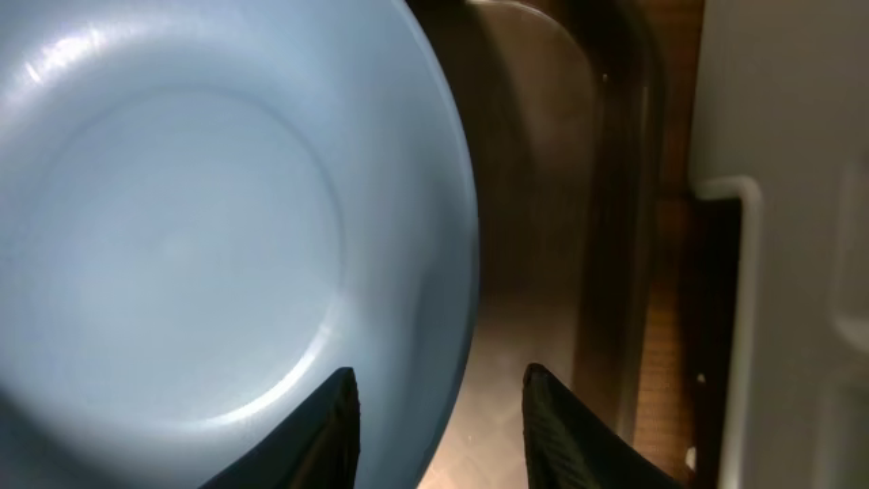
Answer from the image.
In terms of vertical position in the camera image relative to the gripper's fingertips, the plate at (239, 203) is further up.
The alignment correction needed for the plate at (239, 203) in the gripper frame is 6.5 cm to the left and 2.1 cm up.
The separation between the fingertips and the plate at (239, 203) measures 9.8 cm.
